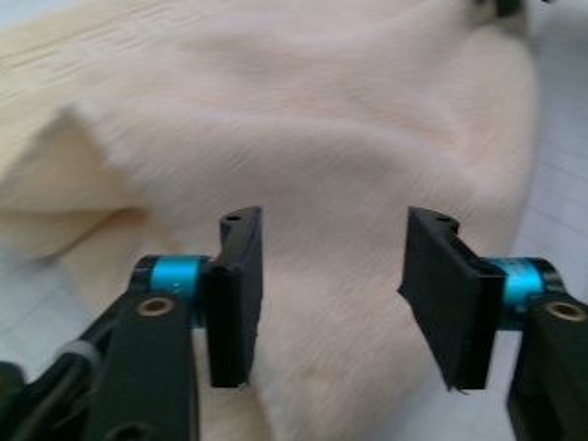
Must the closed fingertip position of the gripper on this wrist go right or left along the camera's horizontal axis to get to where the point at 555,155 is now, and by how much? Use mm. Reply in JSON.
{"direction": "right", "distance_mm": 145}

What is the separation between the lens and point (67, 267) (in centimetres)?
17.6

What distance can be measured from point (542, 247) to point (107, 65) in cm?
28.5

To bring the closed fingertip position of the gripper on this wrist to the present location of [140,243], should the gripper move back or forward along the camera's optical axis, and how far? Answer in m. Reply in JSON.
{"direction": "forward", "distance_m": 0.069}

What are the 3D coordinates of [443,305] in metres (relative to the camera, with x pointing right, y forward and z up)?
(0.030, 0.079, -0.017)

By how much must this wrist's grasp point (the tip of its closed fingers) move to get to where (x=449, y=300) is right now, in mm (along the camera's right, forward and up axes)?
(20, -36, -8)

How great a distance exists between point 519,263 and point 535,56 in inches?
11.46

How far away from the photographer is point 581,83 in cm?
28.0

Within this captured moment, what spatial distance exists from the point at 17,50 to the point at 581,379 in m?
0.35

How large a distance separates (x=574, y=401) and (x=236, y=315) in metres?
0.05

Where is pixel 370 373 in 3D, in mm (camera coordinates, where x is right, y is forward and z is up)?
(27, 139, -53)

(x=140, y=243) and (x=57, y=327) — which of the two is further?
(x=140, y=243)

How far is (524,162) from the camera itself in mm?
209

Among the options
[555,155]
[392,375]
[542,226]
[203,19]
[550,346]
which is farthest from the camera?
[203,19]

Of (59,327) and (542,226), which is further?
(542,226)

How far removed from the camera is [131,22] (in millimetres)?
304

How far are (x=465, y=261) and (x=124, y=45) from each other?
29.3cm

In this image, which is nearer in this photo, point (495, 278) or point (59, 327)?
point (495, 278)

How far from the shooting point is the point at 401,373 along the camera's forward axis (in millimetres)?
144

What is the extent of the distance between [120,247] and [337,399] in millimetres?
118

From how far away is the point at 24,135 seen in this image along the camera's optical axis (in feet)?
0.74

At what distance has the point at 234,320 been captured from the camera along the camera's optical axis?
0.07 meters

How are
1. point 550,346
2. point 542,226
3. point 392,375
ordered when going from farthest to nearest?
point 542,226, point 392,375, point 550,346

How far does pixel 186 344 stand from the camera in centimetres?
6.0

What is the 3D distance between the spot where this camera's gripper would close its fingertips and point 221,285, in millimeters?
47

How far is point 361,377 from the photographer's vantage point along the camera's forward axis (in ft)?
0.45

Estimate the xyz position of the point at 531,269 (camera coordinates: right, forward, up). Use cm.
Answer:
(4.7, 7.8, -1.0)
